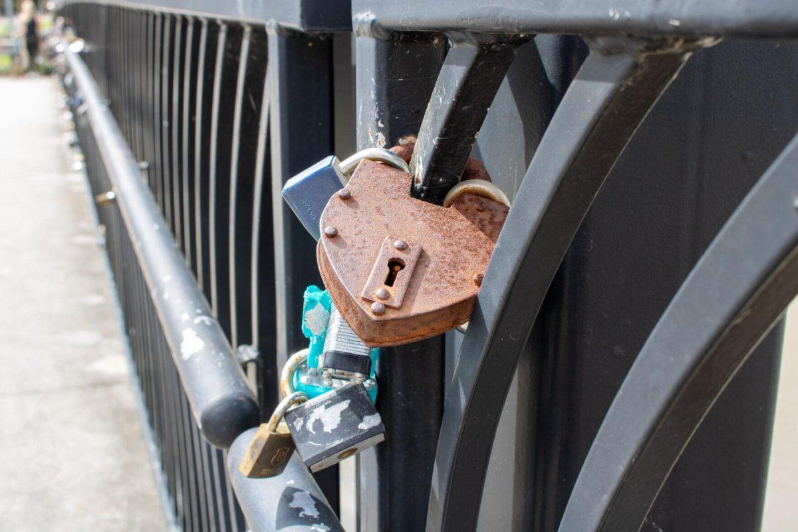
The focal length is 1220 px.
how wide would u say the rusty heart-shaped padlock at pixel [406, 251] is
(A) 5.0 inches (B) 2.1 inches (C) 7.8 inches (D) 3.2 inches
D
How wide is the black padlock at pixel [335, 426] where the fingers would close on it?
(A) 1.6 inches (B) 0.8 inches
A
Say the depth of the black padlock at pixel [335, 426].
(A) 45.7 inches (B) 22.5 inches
B
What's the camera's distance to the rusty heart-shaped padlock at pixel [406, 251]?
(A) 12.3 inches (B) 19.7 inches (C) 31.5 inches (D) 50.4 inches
B
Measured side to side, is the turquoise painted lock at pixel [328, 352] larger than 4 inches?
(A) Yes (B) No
B
